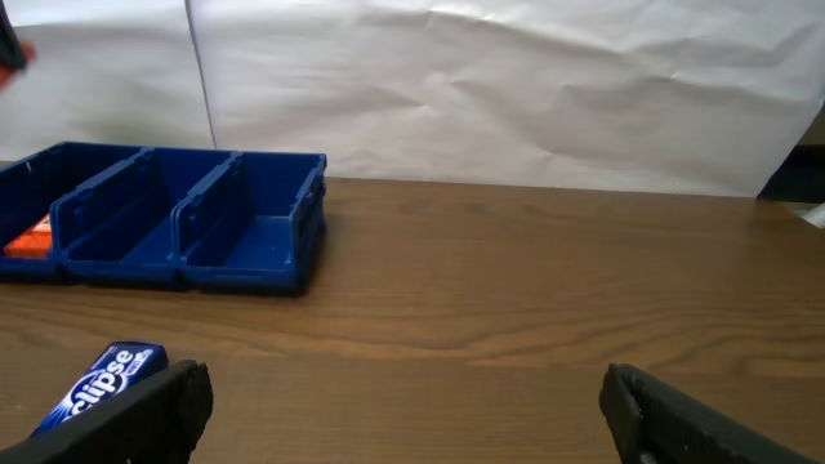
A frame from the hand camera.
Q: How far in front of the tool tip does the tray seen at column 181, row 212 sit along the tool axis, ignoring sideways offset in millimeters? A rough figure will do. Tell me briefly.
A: Estimated 211 mm.
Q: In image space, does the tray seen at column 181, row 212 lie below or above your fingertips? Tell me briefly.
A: In the photo, the tray seen at column 181, row 212 is above the fingertips.
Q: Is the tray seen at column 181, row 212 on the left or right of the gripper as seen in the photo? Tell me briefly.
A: Left, that's it.
